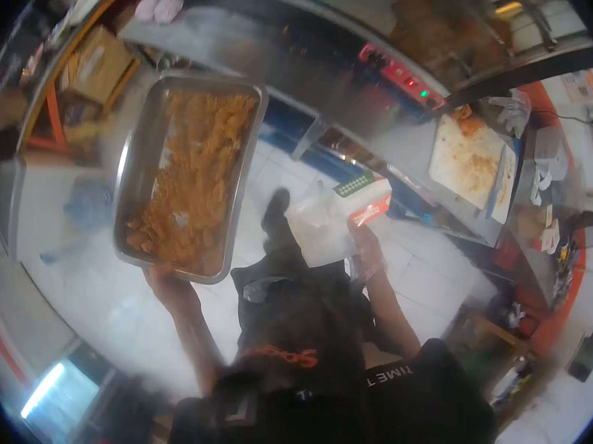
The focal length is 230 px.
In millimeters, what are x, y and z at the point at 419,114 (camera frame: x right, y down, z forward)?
(329, -289, 498)

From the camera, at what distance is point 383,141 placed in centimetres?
61.6

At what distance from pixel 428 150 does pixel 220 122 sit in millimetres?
548

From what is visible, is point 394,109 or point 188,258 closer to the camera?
point 188,258

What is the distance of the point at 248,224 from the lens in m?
1.416

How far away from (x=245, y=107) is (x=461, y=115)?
58.1cm

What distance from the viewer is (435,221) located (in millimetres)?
844

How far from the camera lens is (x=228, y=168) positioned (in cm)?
32.4

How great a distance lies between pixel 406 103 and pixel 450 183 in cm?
25.1

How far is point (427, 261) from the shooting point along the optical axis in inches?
60.45

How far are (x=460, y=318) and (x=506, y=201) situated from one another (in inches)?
66.66

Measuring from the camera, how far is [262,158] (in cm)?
128.5

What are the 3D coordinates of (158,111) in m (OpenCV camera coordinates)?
(-0.224, -0.175, 0.285)

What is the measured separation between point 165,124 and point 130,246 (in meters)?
0.204

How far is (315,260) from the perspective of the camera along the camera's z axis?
45.4cm

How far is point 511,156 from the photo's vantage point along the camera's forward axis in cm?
55.5

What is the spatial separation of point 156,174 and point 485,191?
2.872ft

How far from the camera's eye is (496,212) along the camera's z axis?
55.1 cm

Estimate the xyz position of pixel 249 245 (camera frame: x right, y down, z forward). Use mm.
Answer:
(-294, 151, 1421)
